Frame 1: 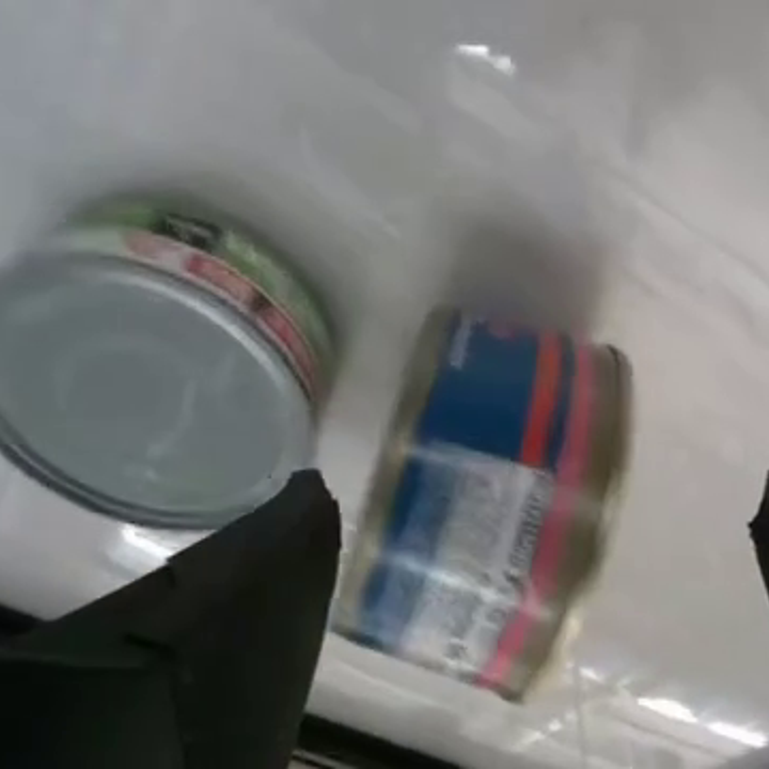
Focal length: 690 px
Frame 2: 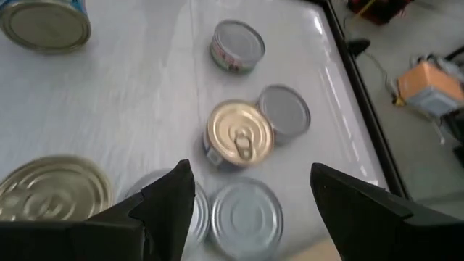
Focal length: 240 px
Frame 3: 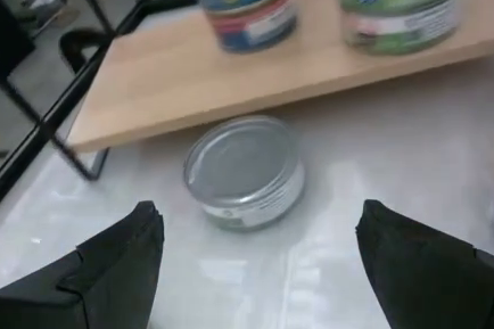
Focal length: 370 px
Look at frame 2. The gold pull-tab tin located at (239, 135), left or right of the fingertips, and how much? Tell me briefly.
Best guess: 0.005 m left.
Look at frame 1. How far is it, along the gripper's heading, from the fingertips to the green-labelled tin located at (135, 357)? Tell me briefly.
0.042 m along the approach axis.
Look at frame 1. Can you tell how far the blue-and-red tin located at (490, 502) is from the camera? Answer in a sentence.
It's roughly 0.107 m from the lens.
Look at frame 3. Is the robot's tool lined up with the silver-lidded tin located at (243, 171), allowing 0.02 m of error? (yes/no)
No.
